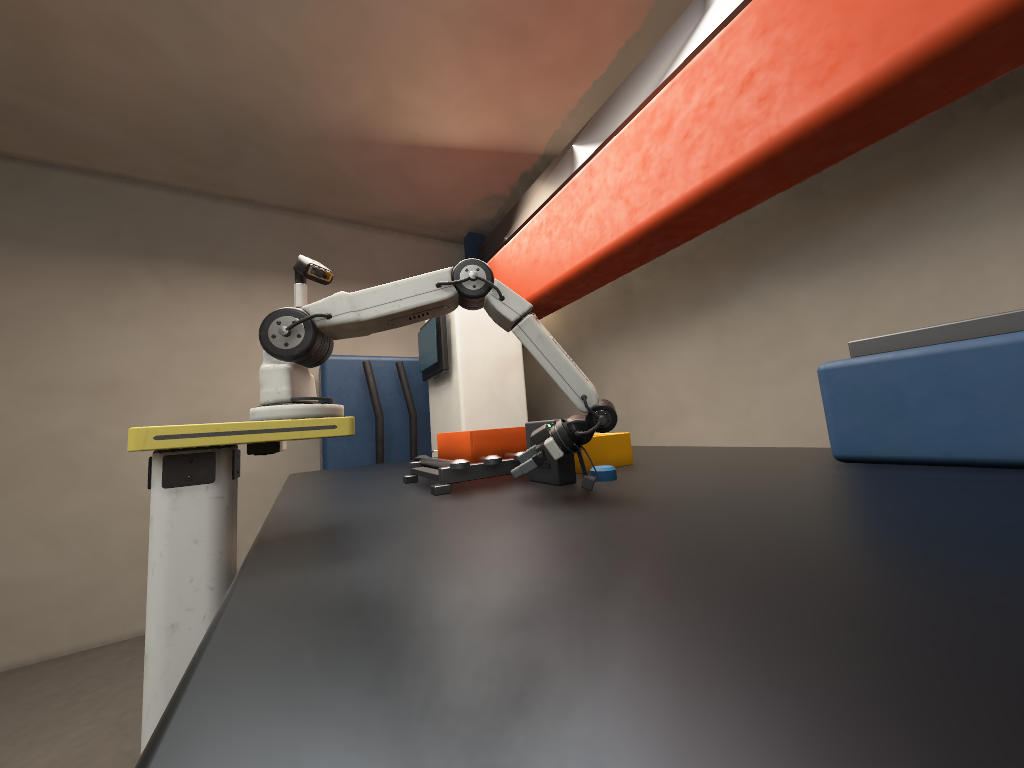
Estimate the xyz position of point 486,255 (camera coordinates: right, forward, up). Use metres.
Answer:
(-0.201, 2.847, 1.015)

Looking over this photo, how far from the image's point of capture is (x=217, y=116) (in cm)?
185.5

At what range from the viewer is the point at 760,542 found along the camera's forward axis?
1.166ft

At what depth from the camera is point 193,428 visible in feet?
1.565

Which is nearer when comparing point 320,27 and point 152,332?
point 320,27

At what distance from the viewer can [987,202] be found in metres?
0.991

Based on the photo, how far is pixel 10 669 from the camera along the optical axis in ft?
5.761

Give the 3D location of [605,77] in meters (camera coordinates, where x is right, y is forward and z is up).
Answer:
(0.469, 1.808, 1.538)

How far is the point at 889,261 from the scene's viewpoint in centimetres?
115.8

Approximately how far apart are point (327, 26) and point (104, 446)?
7.989 ft

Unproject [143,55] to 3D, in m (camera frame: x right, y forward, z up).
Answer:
(-1.580, 1.545, 1.408)

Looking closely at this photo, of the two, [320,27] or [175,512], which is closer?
[175,512]

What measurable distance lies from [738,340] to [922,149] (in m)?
0.750

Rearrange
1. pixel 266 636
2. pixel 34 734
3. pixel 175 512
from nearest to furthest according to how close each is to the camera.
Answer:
pixel 266 636 < pixel 175 512 < pixel 34 734

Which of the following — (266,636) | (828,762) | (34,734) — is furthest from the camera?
(34,734)

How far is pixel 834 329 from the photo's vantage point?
50.37 inches

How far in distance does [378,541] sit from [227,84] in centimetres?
234.2

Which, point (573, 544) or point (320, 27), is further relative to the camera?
point (320, 27)

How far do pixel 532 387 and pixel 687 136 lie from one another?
2.009m

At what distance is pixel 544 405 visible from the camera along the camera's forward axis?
283.6 centimetres

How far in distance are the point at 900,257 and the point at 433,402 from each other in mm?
2080

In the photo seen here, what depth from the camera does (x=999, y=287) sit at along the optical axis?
97.5cm

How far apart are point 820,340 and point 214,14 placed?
263.9 cm
